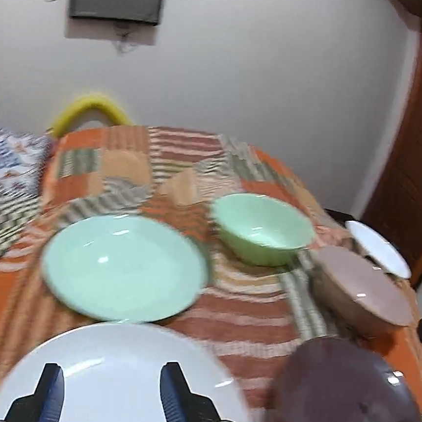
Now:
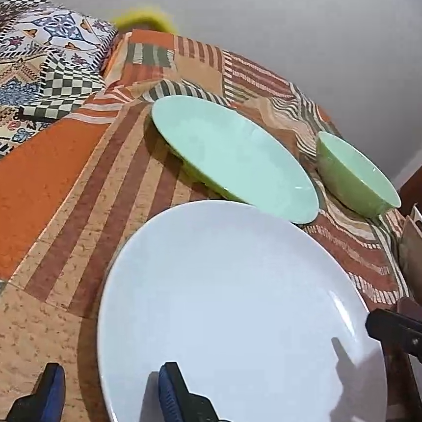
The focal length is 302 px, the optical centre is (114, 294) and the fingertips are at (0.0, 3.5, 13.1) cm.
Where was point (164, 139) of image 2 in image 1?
[51, 281]
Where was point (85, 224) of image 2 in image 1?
out of view
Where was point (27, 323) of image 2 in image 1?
out of view
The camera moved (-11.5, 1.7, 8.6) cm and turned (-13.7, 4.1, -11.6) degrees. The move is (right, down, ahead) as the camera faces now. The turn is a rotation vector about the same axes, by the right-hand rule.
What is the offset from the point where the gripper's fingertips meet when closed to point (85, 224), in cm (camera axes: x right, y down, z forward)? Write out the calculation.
In image 1: out of view, so can't triangulate
Depth ≈ 17.9 cm
Right of the camera = (x - centre x) × depth / focal length = (85 - 114) × 17.9 / 302 = -1.7 cm
Down from the camera = (y - centre y) × depth / focal length = (224 - 294) × 17.9 / 302 = -4.1 cm
Offset = (right, down, depth) - fingertips = (-1.7, -4.1, 17.9) - (0.0, 3.5, 13.1) = (-1.7, -7.6, 4.8) cm
Between the fingers? no
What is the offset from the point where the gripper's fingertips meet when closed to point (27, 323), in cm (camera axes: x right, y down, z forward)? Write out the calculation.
In image 1: out of view, so can't triangulate
Depth ≈ 13.4 cm
Right of the camera = (x - centre x) × depth / focal length = (27 - 114) × 13.4 / 302 = -3.9 cm
Down from the camera = (y - centre y) × depth / focal length = (323 - 294) × 13.4 / 302 = 1.3 cm
Offset = (right, down, depth) - fingertips = (-3.9, 1.3, 13.4) - (0.0, 3.5, 13.1) = (-3.9, -2.2, 0.3) cm
Between the fingers? no
